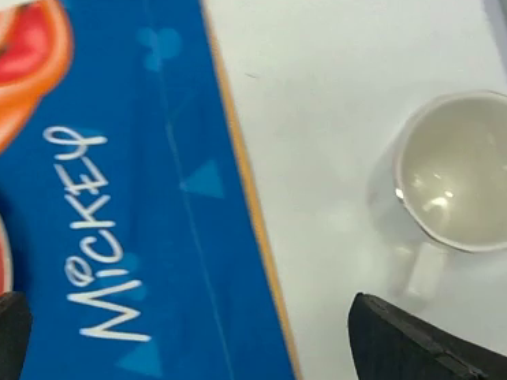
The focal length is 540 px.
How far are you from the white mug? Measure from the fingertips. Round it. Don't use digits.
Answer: twenty-four centimetres
